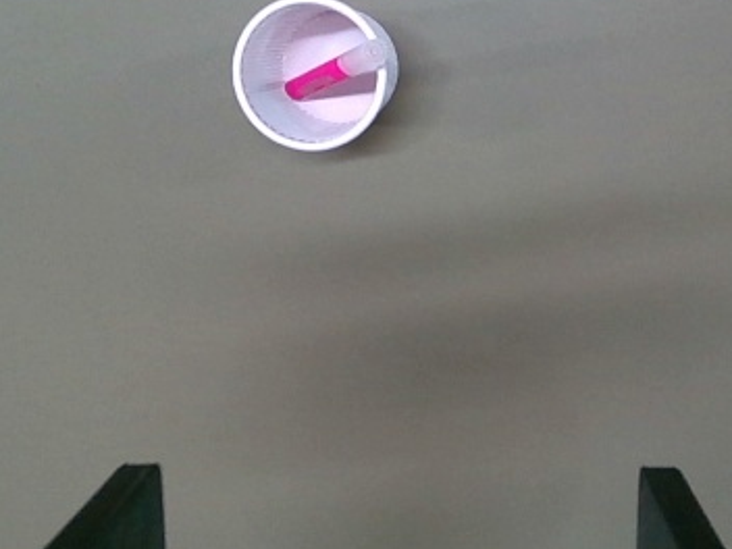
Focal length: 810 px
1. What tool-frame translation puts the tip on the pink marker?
Roughly 1.7 in to the left, 4.1 in up and 12.2 in forward.
